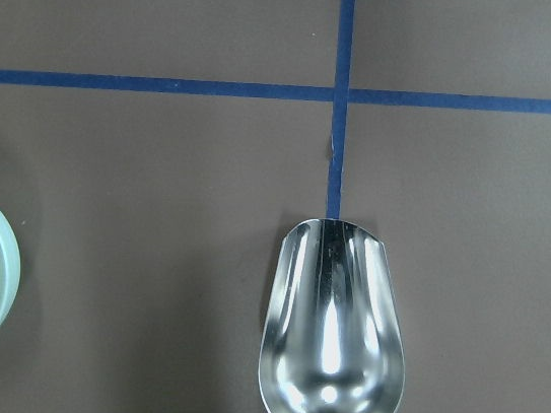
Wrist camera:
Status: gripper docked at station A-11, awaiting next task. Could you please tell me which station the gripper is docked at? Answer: The gripper is docked at station A-11.
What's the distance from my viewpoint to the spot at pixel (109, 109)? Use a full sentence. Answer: Measured from the camera, the spot at pixel (109, 109) is 331 millimeters away.
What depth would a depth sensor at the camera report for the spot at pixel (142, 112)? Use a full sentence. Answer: In camera coordinates, the spot at pixel (142, 112) has a depth of 331 millimeters.
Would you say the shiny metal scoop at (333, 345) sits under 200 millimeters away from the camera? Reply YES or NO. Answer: NO
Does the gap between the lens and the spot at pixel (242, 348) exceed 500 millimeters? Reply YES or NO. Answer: NO
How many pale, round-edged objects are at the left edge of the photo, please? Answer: One
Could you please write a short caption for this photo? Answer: Shiny scoop-shaped object on a lined surface
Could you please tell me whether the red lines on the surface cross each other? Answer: They cross, but they're blue, not red.
